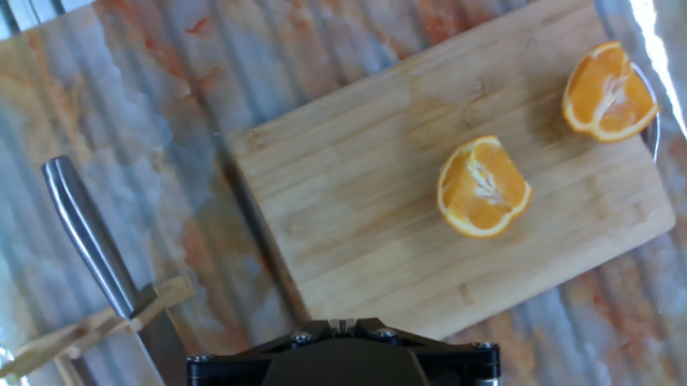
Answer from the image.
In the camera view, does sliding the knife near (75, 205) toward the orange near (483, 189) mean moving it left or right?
right
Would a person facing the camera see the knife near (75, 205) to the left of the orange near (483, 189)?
no
